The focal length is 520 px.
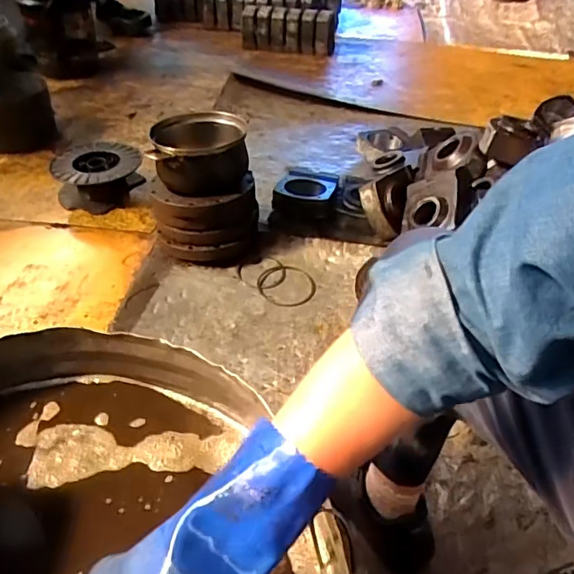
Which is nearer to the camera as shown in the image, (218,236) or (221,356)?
(221,356)

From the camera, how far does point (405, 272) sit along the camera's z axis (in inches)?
12.88

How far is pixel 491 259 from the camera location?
296mm

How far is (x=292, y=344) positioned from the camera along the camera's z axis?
3.546ft

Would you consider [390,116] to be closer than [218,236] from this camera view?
No

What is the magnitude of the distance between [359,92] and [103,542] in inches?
69.84

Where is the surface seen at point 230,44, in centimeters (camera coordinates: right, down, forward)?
(-24.5, -104.0, 225.2)

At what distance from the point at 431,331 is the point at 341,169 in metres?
1.292

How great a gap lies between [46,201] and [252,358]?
828mm

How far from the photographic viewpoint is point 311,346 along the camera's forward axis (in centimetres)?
108.4

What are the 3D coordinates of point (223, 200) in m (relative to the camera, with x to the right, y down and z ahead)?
(-0.140, -0.190, 1.154)

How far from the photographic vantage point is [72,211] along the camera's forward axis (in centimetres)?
141.9

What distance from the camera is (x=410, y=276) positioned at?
0.324m

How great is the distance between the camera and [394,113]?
5.779ft

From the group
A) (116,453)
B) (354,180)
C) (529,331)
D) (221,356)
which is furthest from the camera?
(354,180)

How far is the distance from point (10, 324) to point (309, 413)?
0.992 meters

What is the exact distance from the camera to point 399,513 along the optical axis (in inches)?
28.64

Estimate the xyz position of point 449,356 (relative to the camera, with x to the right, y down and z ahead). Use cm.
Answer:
(9.7, 4.2, 31.3)

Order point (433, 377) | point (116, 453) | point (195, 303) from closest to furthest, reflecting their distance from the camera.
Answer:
point (433, 377), point (116, 453), point (195, 303)

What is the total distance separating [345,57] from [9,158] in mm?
1337

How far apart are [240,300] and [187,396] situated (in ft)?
1.733

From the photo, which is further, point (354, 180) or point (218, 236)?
point (354, 180)

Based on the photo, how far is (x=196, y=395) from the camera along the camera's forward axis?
63.3 centimetres
